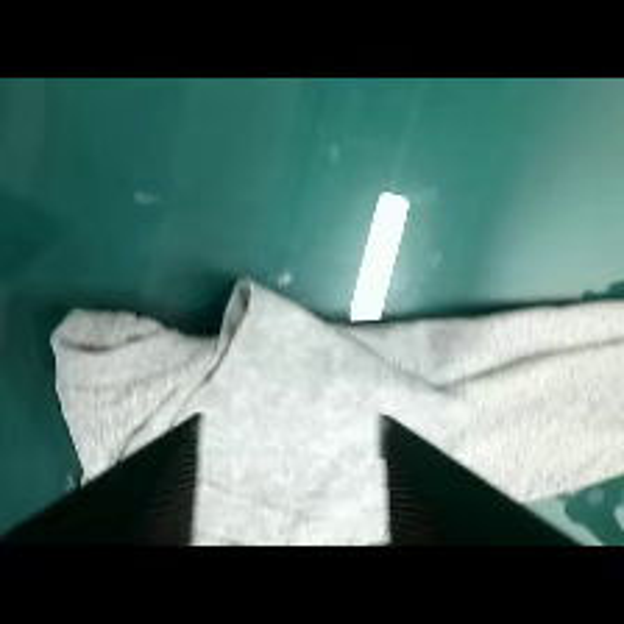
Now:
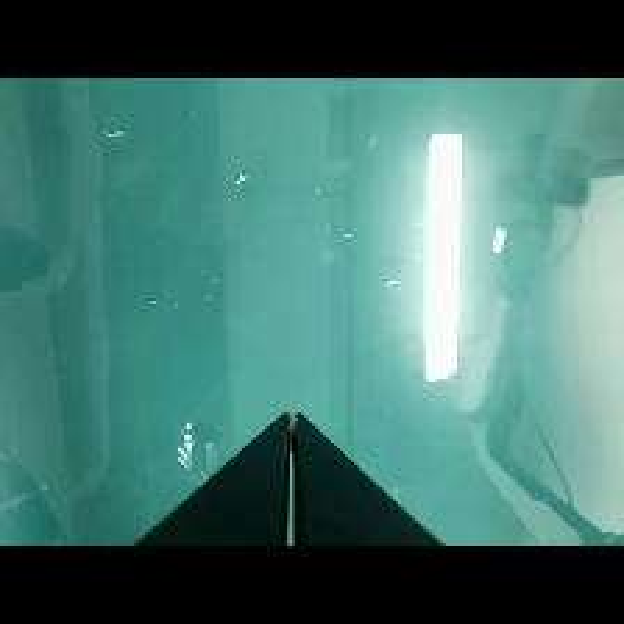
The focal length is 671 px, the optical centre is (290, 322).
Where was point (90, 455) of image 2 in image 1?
out of view
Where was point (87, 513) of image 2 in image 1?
out of view
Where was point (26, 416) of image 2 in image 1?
out of view
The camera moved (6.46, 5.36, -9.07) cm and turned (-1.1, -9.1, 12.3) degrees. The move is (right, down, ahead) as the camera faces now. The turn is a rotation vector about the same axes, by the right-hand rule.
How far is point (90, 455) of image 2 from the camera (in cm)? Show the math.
Same point in image 1: out of view, so can't triangulate
Depth ≈ 38.8 cm
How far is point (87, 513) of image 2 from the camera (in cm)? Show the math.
Same point in image 1: out of view, so can't triangulate
Depth ≈ 39.4 cm
